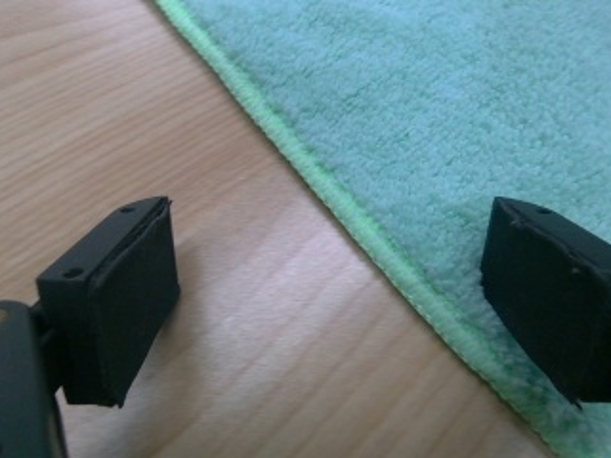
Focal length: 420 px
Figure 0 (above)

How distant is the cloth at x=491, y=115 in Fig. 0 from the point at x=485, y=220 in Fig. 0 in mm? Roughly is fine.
37
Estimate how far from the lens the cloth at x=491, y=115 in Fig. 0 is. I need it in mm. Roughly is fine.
128
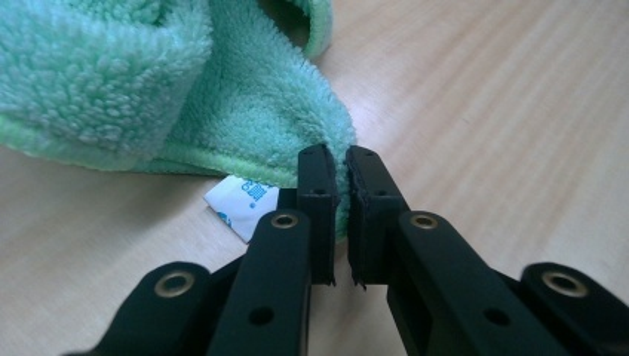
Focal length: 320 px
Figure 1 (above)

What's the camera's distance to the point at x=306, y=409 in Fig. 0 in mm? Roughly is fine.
95
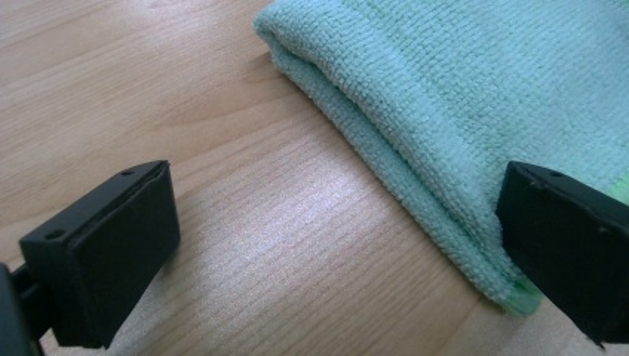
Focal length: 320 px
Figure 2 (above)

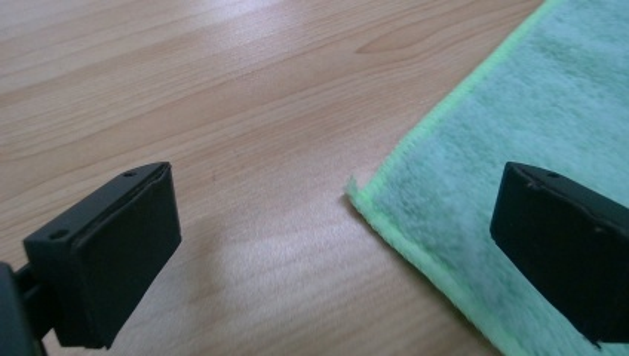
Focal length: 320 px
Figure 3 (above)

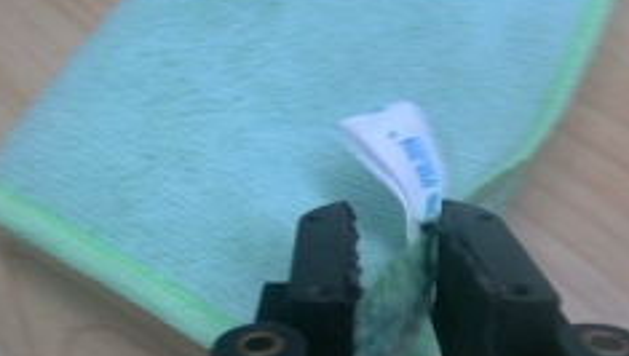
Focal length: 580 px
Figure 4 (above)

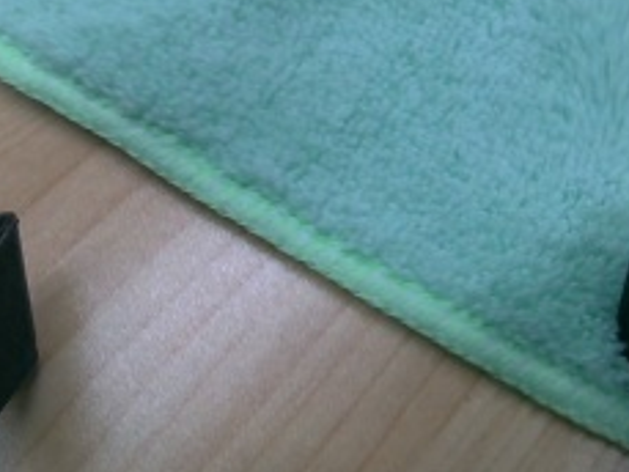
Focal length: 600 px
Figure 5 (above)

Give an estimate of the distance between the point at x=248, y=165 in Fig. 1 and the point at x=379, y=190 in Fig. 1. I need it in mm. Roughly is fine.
53
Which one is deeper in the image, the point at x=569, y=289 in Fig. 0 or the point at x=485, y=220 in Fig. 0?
point at x=485, y=220 in Fig. 0
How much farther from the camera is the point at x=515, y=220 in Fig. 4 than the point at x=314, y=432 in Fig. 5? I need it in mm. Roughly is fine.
48
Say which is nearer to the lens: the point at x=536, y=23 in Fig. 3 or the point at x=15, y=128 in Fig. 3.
point at x=15, y=128 in Fig. 3
